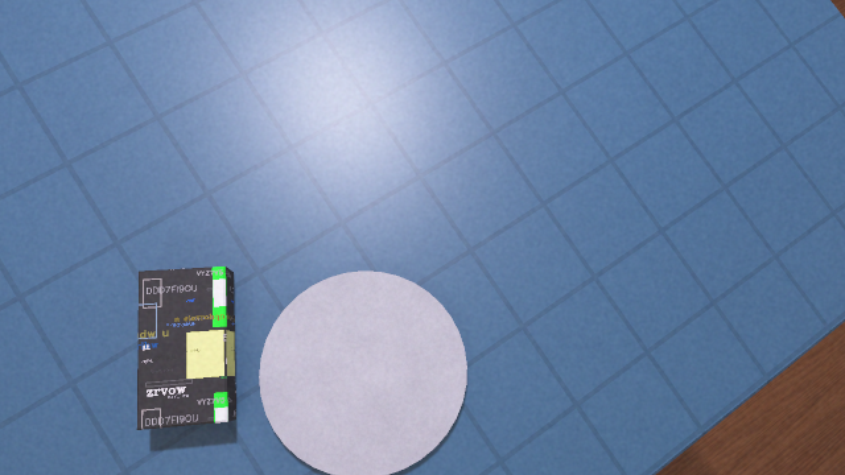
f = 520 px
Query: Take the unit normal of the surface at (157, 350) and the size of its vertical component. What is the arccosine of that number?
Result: Around 0 degrees
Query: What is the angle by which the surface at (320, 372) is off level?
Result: Around 0 degrees
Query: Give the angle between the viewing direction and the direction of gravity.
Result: Around 16 degrees
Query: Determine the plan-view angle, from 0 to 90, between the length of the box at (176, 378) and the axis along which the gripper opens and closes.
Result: Around 86 degrees
